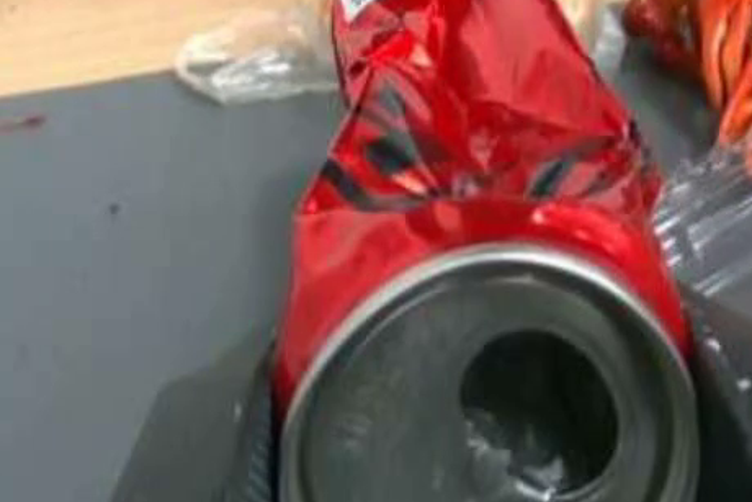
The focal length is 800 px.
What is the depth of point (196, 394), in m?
0.106
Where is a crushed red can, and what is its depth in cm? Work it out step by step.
Position in the image: (489, 440)
Edge pixels: (291, 290), (670, 275)
Span in the image = √((670 − 291)² + (290 − 275)²) = 379 px
Physical span ≈ 5.2 cm
Distance = focal length × physical span ÷ span in the image = 800 × 5.2 ÷ 379 = 11.0 cm
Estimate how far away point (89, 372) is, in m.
0.173
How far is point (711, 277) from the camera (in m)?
0.174
